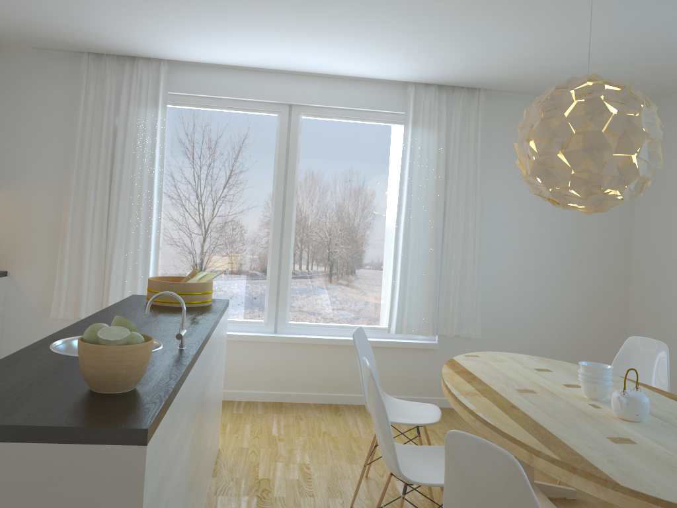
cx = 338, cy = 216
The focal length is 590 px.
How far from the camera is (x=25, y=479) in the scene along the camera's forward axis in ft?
4.41

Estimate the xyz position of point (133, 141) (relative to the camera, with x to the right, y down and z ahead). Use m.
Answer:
(-1.63, -0.60, 4.64)

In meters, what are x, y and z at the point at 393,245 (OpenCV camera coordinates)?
(0.47, 0.25, 5.02)

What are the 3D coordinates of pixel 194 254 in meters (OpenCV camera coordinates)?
(-1.19, 0.31, 4.84)

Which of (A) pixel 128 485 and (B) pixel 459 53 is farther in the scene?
(B) pixel 459 53

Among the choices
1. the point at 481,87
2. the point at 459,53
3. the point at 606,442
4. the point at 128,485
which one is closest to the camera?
the point at 128,485

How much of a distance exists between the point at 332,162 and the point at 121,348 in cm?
352

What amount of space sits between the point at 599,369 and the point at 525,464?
89 cm

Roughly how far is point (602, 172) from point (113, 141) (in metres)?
3.67

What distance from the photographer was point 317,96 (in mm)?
4868

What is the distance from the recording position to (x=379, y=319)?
4.99 m

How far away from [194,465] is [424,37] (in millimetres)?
2792

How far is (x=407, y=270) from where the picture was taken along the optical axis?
488cm

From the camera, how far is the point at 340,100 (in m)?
4.89

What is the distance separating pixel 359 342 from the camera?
330 centimetres

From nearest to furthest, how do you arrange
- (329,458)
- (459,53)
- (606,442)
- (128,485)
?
(128,485) → (606,442) → (329,458) → (459,53)

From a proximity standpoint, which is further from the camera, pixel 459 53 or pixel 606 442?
pixel 459 53

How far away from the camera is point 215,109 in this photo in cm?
486

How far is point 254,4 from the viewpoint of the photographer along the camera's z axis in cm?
337

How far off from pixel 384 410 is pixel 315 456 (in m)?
1.62

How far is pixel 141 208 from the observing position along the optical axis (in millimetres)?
4608

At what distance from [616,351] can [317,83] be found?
11.4ft

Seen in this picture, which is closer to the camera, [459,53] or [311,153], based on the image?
[459,53]
